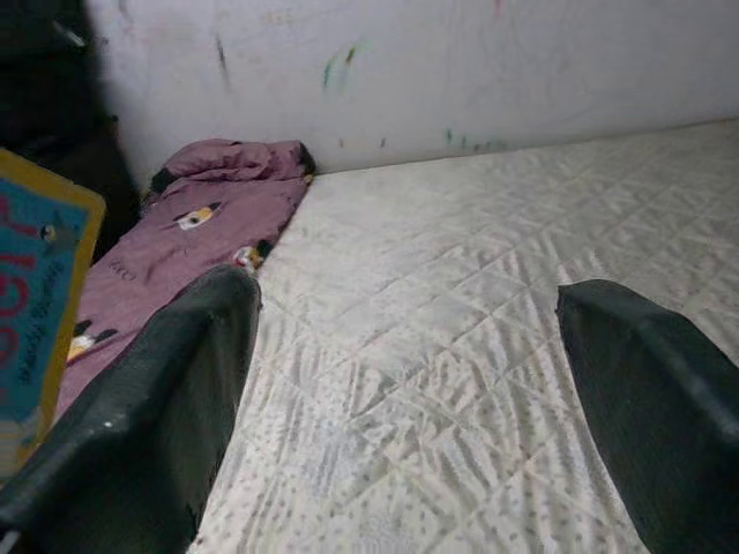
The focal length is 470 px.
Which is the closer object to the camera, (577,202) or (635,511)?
(635,511)

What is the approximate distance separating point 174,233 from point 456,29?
0.865 meters

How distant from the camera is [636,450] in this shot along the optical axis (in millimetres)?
75

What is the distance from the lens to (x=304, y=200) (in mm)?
1251

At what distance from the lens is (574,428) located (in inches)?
21.00

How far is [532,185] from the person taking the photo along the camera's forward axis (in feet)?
3.579

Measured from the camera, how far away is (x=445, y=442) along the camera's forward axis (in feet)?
1.799

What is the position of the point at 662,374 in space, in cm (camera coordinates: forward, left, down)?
(6.8, -4.2, 1.5)

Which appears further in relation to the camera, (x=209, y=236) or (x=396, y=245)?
(x=209, y=236)

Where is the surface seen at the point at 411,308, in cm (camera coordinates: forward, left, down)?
(77.2, -6.9, 5.7)

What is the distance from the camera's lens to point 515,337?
0.674m

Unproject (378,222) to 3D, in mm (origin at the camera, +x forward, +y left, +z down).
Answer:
(1063, -19, -116)

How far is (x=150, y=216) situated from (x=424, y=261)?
798 mm

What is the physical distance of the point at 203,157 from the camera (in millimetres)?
1350

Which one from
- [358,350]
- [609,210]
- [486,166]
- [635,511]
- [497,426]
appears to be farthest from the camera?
[486,166]

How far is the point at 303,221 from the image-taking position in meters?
1.140

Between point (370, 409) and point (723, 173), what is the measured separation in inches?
36.08

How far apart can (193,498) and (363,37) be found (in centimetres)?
131.7

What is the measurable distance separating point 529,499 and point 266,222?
81.8 cm

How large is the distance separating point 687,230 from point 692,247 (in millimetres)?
60

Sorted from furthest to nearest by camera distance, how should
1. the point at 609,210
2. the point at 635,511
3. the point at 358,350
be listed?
the point at 609,210, the point at 358,350, the point at 635,511

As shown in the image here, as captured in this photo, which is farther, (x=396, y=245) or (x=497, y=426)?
(x=396, y=245)

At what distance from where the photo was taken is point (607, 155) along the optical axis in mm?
1169
